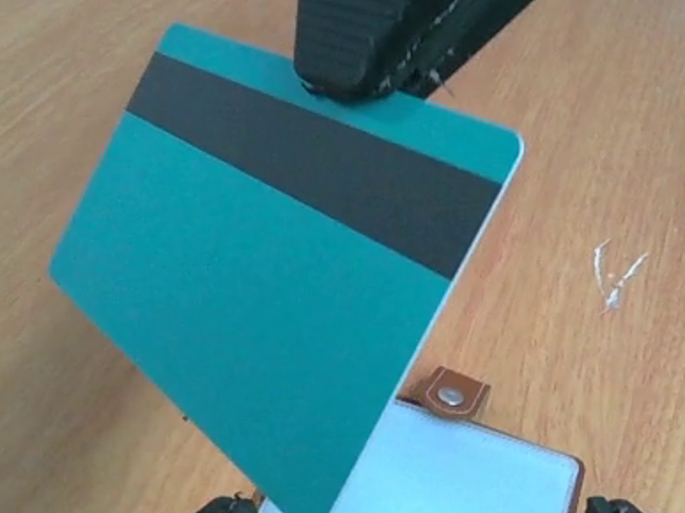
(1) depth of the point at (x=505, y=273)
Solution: 12.4in
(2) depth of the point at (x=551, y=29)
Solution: 18.7in
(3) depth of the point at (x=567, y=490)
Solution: 8.5in
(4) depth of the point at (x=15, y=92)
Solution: 15.7in
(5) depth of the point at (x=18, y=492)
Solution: 9.5in
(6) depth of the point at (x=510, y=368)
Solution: 11.0in
